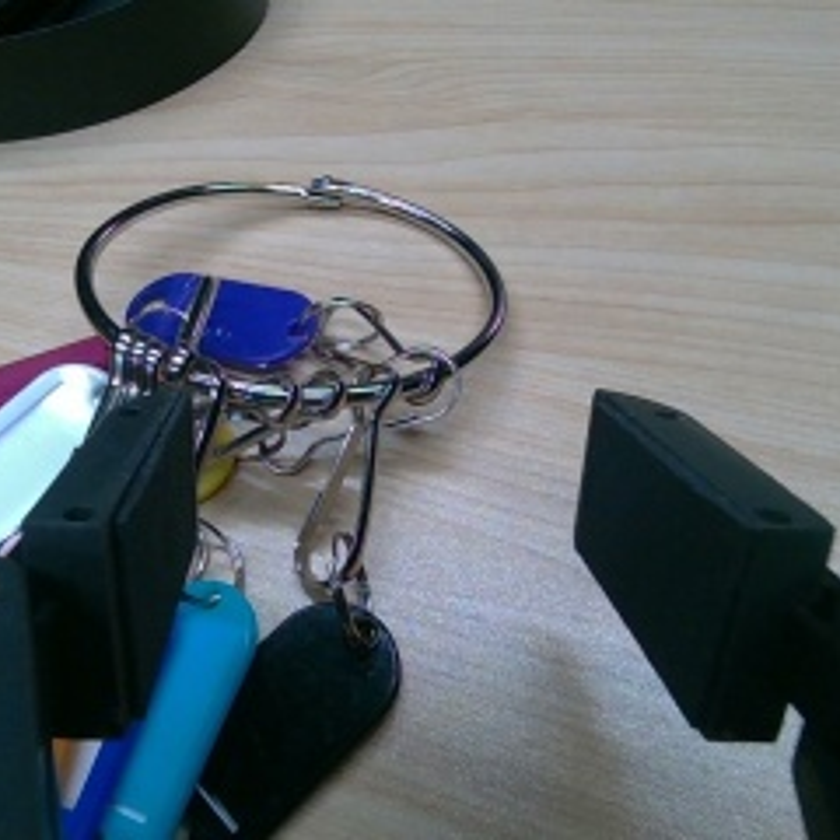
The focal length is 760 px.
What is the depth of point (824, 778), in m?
0.064
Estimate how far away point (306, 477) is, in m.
0.142
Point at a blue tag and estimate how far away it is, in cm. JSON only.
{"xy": [264, 323], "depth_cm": 15.8}
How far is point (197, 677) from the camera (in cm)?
11.1
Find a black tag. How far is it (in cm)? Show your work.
Position in the image: (316, 698)
Endpoints: (243, 688), (330, 770)
Size in the image = sqrt((330 - 243)**2 + (770 - 688)**2) = 120 px
Actual size ~ 1.7 cm
Depth = focal length * actual size / size in the image = 760 * 1.7 / 120 = 10.8 cm
